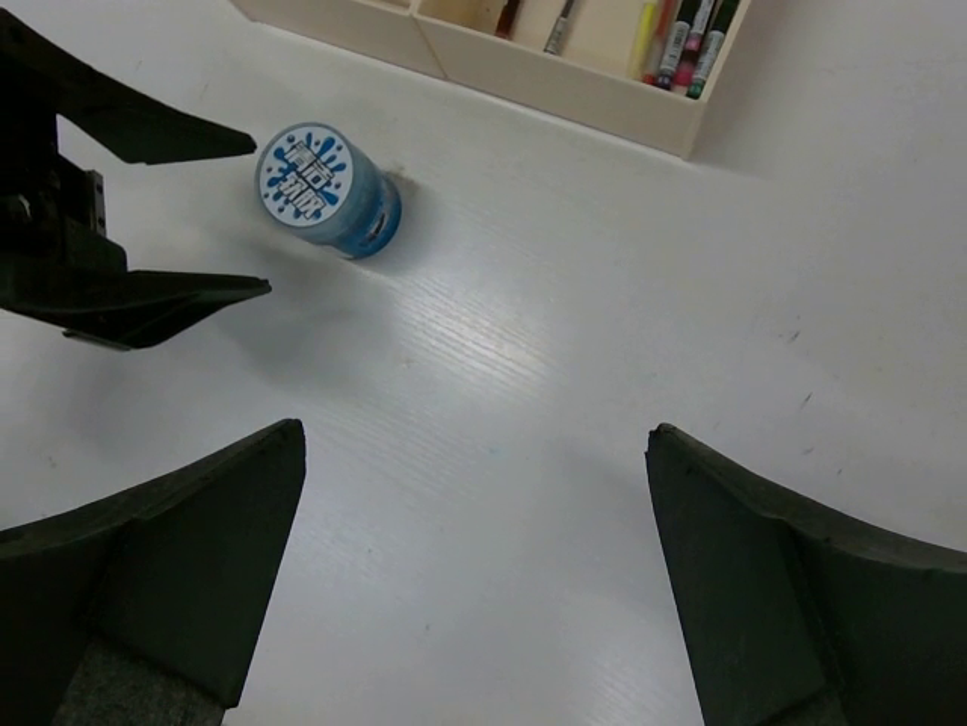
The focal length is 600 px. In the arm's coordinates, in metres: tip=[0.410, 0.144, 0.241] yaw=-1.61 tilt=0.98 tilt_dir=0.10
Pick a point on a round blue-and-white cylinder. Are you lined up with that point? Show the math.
Round blue-and-white cylinder: pixel (324, 189)
Where the gripper would land, going straight down: (563, 425)
Error right in the image ≈ -0.124 m
Error up in the image ≈ 0.131 m
Image right, in the arm's axes = (cos(yaw), sin(yaw)) = (cos(-1.61), sin(-1.61)) = (-0.039, -0.999)
Image up, in the arm's axes = (-sin(yaw), cos(yaw)) = (0.999, -0.039)
Move = error right * image right + error up * image up = -0.124 * (-0.039, -0.999) + 0.131 * (0.999, -0.039) = (0.136, 0.119) m
Goal = tip + move = (0.410, 0.144) + (0.136, 0.119) = (0.546, 0.263) m
Distance to move = sqrt(0.136^2 + 0.119^2) = 0.181 m
Lined up (within 0.02 m)? 0.181 >= 0.02, so no
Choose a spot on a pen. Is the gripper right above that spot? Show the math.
Pen: pixel (555, 34)
Where the gripper would land, going straight down: (563, 425)
Error right in the image ≈ -0.001 m
Error up in the image ≈ 0.246 m
Image right, in the arm's axes = (cos(yaw), sin(yaw)) = (cos(-1.61), sin(-1.61)) = (-0.039, -0.999)
Image up, in the arm's axes = (-sin(yaw), cos(yaw)) = (0.999, -0.039)
Move = error right * image right + error up * image up = -0.001 * (-0.039, -0.999) + 0.246 * (0.999, -0.039) = (0.246, -0.009) m
Goal = tip + move = (0.410, 0.144) + (0.246, -0.009) = (0.656, 0.135) m
Distance to move = sqrt(0.246^2 + (-0.009)^2) = 0.246 m
Lined up (within 0.02 m)? 0.246 >= 0.02, so no
